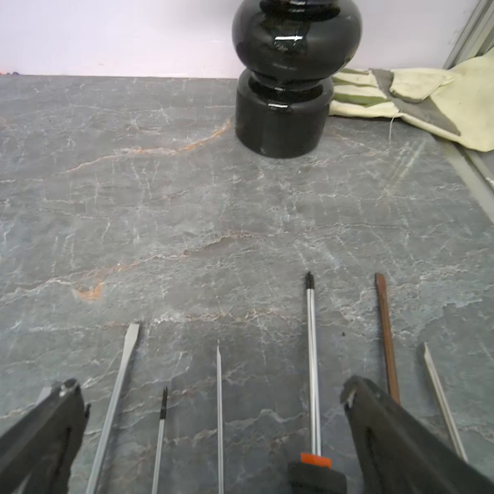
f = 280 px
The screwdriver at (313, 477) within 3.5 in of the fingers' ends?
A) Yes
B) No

A) Yes

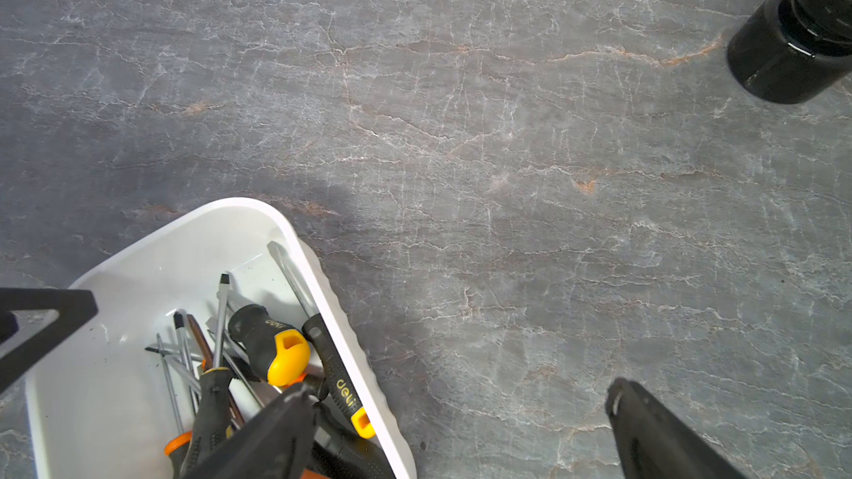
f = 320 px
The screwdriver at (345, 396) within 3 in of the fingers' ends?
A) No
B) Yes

A) No

